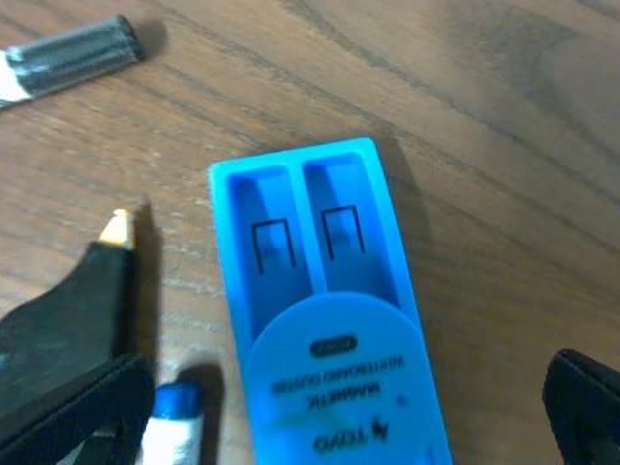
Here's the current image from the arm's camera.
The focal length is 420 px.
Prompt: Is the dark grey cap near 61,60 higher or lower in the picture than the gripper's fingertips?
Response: higher

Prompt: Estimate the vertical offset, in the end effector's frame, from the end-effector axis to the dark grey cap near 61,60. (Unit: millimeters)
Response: up: 66 mm

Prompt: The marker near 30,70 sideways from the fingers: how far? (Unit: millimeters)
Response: left: 100 mm

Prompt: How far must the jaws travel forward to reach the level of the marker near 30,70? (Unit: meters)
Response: 0.069 m

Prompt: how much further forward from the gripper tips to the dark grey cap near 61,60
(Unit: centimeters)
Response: 7.3 cm

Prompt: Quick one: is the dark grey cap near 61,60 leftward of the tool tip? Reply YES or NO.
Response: YES

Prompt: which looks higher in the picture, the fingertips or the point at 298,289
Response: the point at 298,289

